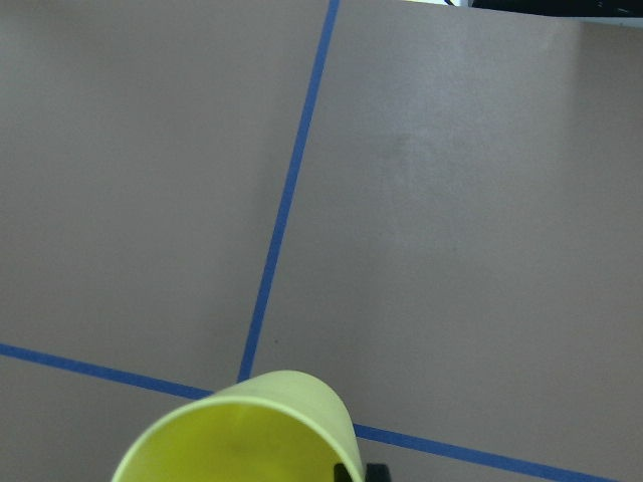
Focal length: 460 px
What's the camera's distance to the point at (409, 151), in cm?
42.9 centimetres
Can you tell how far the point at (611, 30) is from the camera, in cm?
43.6 centimetres
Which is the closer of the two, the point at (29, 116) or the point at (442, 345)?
The point at (442, 345)
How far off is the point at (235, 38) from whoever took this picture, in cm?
46.5 centimetres
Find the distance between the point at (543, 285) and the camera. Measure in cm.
39.6 centimetres
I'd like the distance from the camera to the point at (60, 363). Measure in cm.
41.7 centimetres
